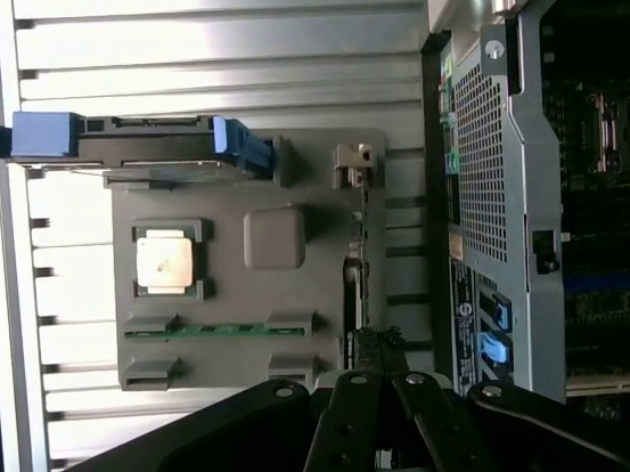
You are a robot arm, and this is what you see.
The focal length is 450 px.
distance camera to the square silver processor socket @ (163, 250) (millimeters): 343
the square silver processor socket @ (163, 250)_width (millimeters): 42
